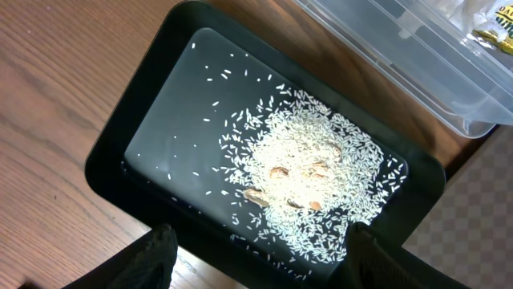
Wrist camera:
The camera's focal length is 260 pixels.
Relative to the gripper, how far over to the left or right is the black tray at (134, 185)? In metres, please. Use signs: + is right.
Answer:
-0.13
What's the approach-axis offset to the black tray from the fingertips? In metres, please.
Answer:
0.15
